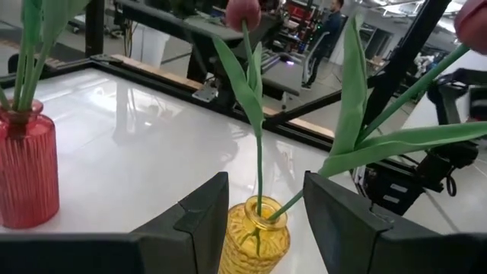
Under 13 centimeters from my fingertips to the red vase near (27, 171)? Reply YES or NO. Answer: NO
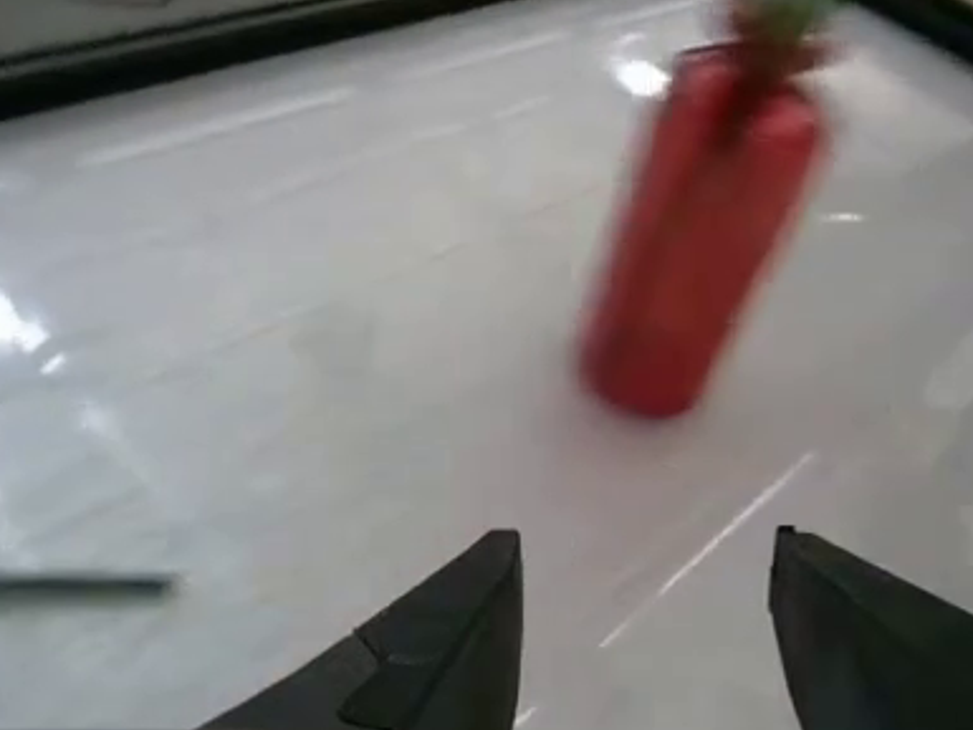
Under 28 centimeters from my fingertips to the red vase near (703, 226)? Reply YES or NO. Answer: YES
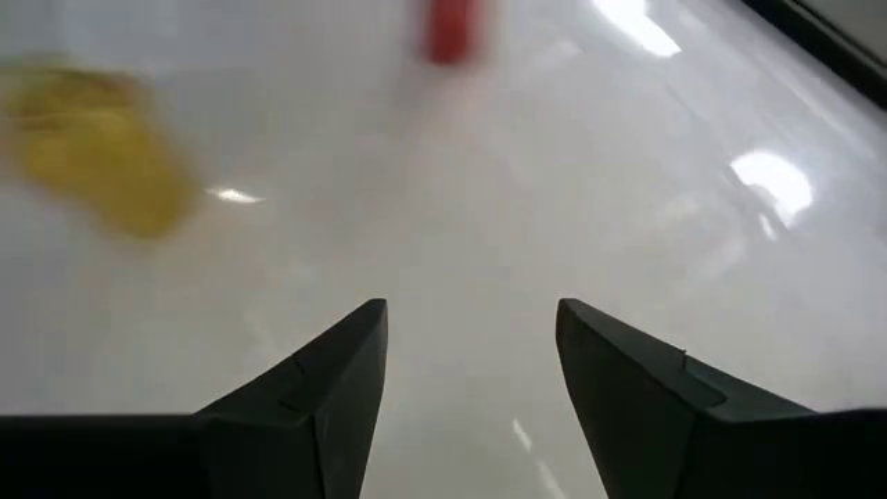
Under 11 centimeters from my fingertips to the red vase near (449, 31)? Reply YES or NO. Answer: NO
